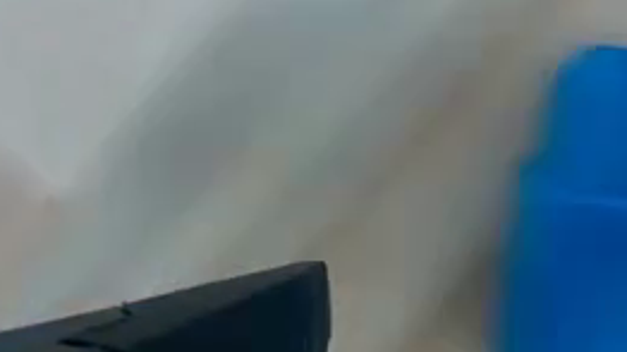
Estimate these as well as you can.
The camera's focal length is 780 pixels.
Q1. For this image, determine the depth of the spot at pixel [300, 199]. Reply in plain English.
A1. It's about 13.8 cm away.

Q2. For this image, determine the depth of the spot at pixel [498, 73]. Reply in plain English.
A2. It's about 12.9 cm away.

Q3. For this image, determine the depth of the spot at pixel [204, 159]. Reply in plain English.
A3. It's about 13.8 cm away.

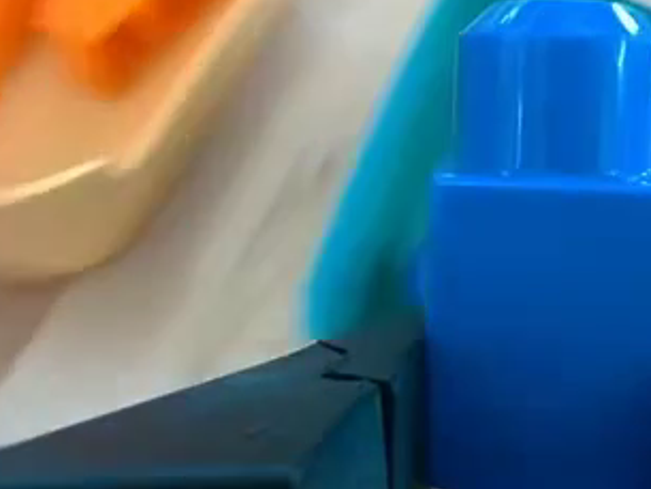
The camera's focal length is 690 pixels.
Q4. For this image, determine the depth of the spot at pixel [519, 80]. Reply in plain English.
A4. It's about 8.2 cm away.

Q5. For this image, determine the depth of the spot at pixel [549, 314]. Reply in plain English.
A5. It's about 8.1 cm away.

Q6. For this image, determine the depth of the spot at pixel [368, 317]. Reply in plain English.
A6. It's about 21.6 cm away.

